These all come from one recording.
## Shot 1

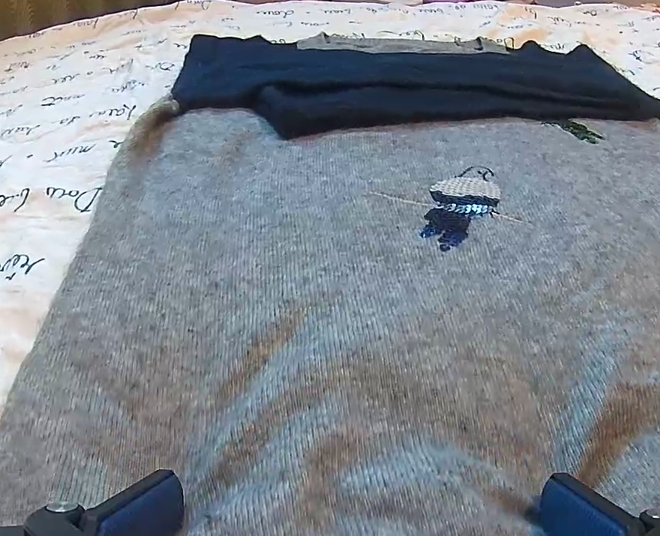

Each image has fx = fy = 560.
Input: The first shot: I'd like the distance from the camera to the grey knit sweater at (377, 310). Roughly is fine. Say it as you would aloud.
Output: One hundred ninety-seven millimetres
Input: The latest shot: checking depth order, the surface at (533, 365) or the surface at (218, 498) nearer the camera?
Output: The surface at (218, 498)
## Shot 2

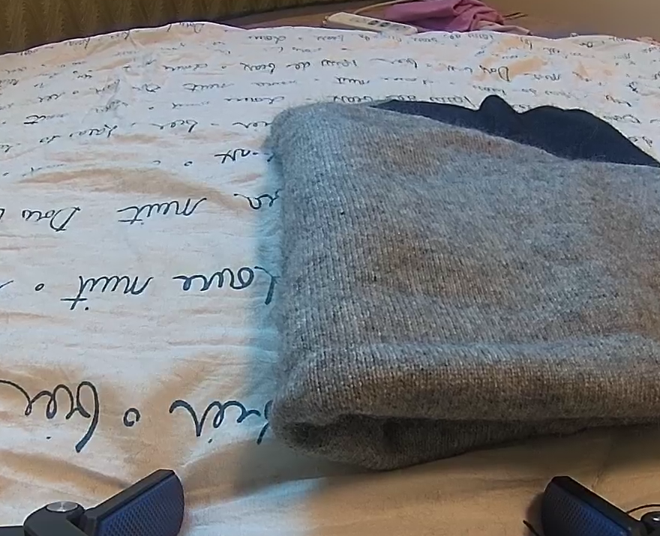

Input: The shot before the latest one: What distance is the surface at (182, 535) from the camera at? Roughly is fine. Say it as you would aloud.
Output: One hundred twenty-eight millimetres
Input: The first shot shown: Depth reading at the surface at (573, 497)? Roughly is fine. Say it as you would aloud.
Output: One hundred eleven millimetres
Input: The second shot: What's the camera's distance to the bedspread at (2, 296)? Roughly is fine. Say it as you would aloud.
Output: Two hundred three millimetres
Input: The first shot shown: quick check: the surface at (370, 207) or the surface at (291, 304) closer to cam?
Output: The surface at (291, 304)
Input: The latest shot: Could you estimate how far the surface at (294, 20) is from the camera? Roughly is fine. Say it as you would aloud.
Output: One thousand one hundred ninety-two millimetres
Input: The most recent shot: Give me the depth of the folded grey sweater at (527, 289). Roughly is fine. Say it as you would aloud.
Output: One hundred fifty-three millimetres
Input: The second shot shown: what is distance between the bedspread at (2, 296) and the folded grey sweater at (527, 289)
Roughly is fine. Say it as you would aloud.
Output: One hundred ninety-eight millimetres
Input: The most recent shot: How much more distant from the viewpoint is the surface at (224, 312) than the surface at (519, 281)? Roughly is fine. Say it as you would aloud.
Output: Thirty-eight millimetres
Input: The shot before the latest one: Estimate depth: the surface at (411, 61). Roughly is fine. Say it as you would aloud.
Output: Four hundred fourteen millimetres
